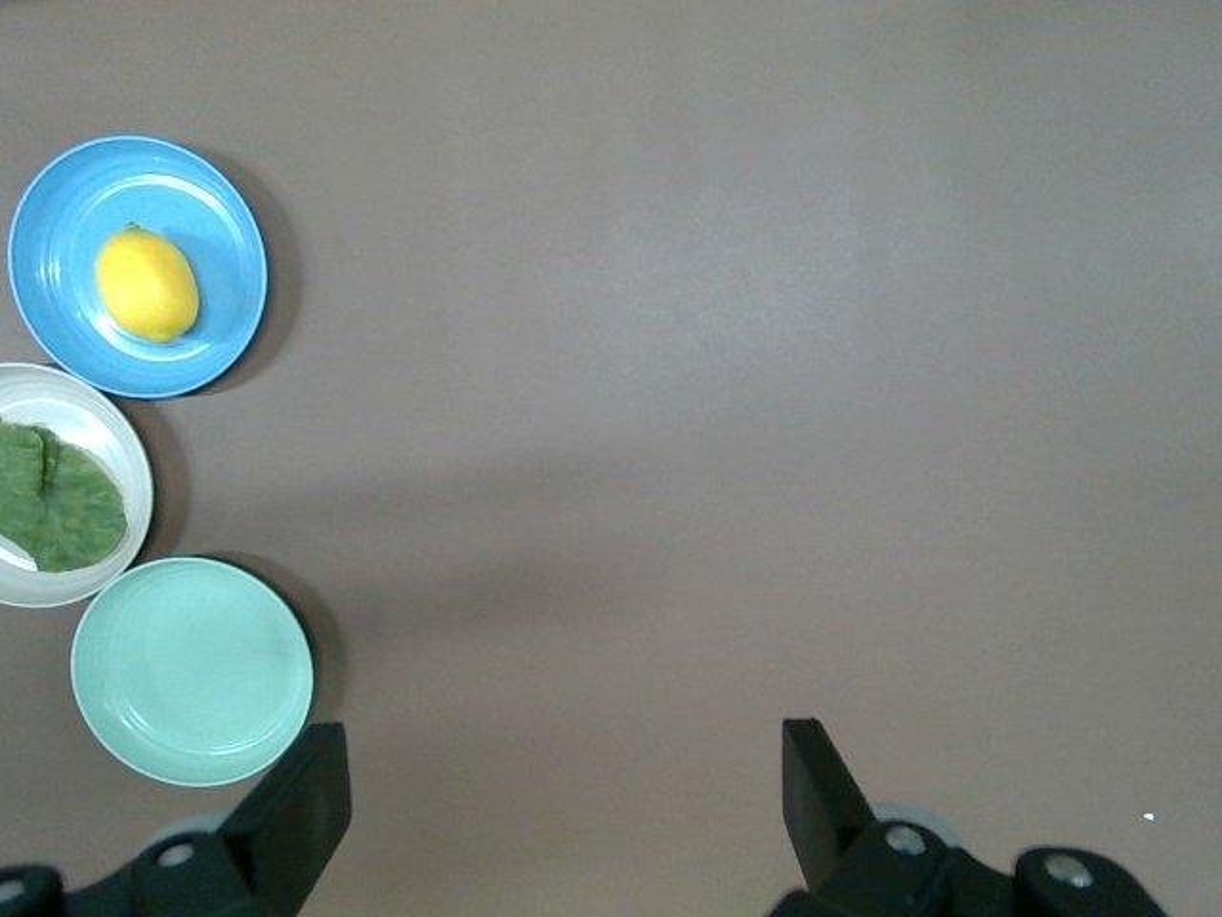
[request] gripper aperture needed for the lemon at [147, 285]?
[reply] Roughly 0.063 m.
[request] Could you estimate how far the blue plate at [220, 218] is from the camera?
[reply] I'd say 0.577 m.
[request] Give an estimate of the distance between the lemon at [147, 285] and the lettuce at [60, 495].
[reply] My estimate is 0.205 m.
